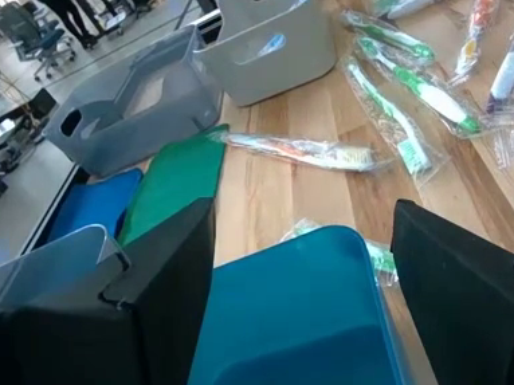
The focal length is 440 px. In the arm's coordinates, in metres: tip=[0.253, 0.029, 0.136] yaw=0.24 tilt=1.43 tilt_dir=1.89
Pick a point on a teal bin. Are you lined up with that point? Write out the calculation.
Teal bin: pixel (298, 330)
Where the gripper would land if lowered straight down: below the picture
Offset right in the picture ≈ -0.055 m
Offset up in the picture ≈ 0.070 m
Picture right, in the arm's axes = (cos(yaw), sin(yaw)) = (cos(0.24), sin(0.24)) = (0.971, 0.238)
Picture up, in the arm's axes = (-sin(yaw), cos(yaw)) = (-0.238, 0.971)
Move = offset right × picture right + offset up × picture up = -0.055 × (0.971, 0.238) + 0.070 × (-0.238, 0.971) = (-0.070, 0.055) m
Goal = tip + move = (0.253, 0.029) + (-0.070, 0.055) = (0.183, 0.084) m
Length of the move = √((-0.070)² + 0.055²) = 0.089 m
Lined up (within 0.02 m)? 0.089 ≥ 0.02, so no
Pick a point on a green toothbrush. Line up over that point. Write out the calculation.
Green toothbrush: pixel (411, 152)
Where the gripper would land if lowered straight down: below the picture
Offset right in the picture ≈ 0.042 m
Offset up in the picture ≈ 0.182 m
Picture right, in the arm's axes = (cos(yaw), sin(yaw)) = (cos(0.24), sin(0.24)) = (0.971, 0.238)
Picture up, in the arm's axes = (-sin(yaw), cos(yaw)) = (-0.238, 0.971)
Move = offset right × picture right + offset up × picture up = 0.042 × (0.971, 0.238) + 0.182 × (-0.238, 0.971) = (-0.003, 0.187) m
Goal = tip + move = (0.253, 0.029) + (-0.003, 0.187) = (0.250, 0.216) m
Length of the move = √((-0.003)² + 0.187²) = 0.187 m
Lined up before the move (within 0.02 m)? 0.187 ≥ 0.02, so no
